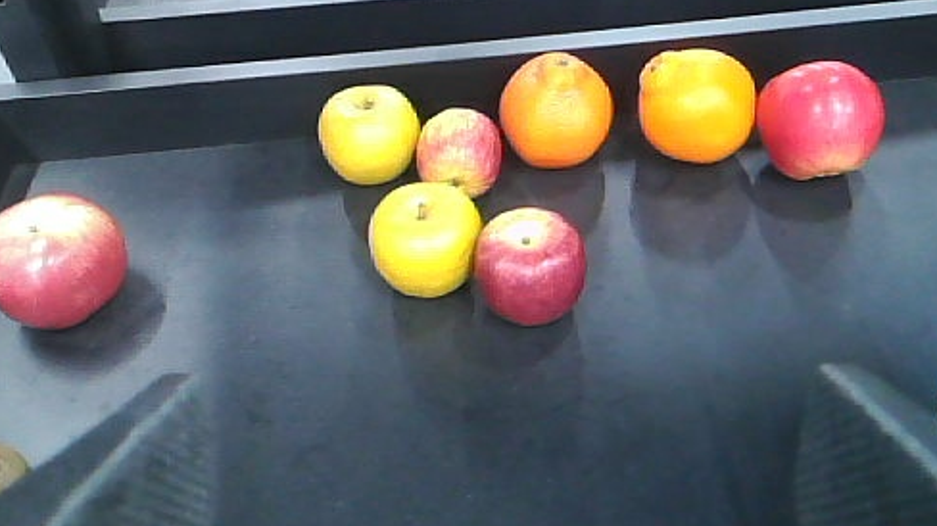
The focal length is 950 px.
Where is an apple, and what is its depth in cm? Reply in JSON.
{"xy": [52, 254], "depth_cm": 63.0}
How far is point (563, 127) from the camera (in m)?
0.735
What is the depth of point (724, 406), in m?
0.607
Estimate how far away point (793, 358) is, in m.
0.634
